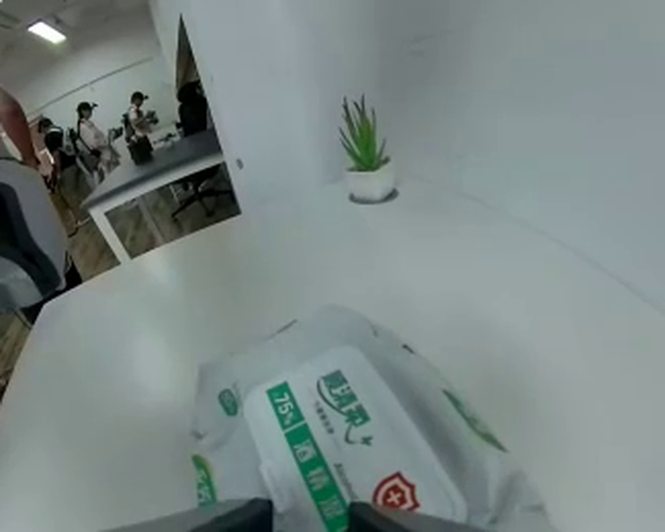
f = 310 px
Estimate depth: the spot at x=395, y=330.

21.9 cm

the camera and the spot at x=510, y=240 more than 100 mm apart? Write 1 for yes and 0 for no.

1

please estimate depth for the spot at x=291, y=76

80.2 cm

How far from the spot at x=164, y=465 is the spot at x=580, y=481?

23.7 cm

